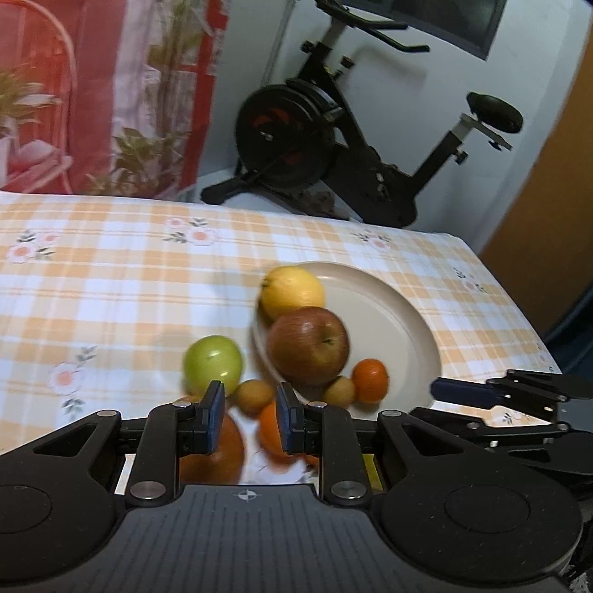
<question>Distance of the exercise bike seen at (286, 124) from the lens?
A. 3.72 m B. 0.68 m C. 2.11 m D. 1.20 m</question>
<answer>D</answer>
<question>Grasp planning: width of the red apple seen at (306, 340)?
A. 0.20 m B. 0.06 m C. 0.04 m D. 0.11 m</question>
<answer>B</answer>
<question>Of the two, the red apple seen at (306, 340) and the beige plate seen at (385, 328), which is closest to the camera?
A. the beige plate B. the red apple</question>
<answer>B</answer>
<question>If you measured straight from the exercise bike seen at (286, 124) to the red apple seen at (306, 340) with a ruler, what would you get?
A. 1.98 m B. 1.23 m</question>
<answer>B</answer>
